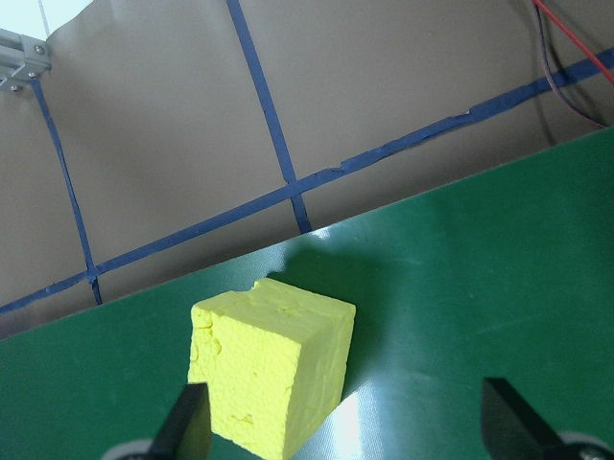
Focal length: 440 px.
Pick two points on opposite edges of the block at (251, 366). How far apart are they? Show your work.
Physical size: about 8.3 cm
Endpoints: (190, 356), (343, 381)
Apparent size = sqrt((343 - 190)^2 + (381 - 356)^2) = 155 px
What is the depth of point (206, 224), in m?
0.37
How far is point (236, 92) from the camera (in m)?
0.35
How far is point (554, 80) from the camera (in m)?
0.25
